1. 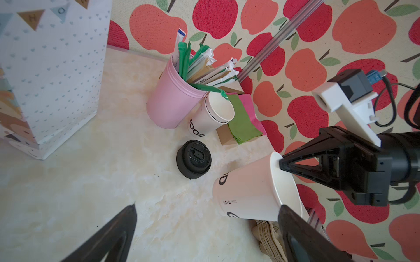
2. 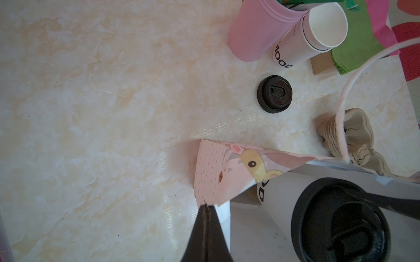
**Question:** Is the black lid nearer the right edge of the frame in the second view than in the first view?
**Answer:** yes

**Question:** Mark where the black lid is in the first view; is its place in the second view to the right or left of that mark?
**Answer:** right

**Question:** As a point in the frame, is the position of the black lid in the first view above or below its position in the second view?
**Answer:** below

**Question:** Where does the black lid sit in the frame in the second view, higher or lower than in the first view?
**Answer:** higher

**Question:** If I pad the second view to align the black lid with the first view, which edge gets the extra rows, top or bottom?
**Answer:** top

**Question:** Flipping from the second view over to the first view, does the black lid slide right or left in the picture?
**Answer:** left

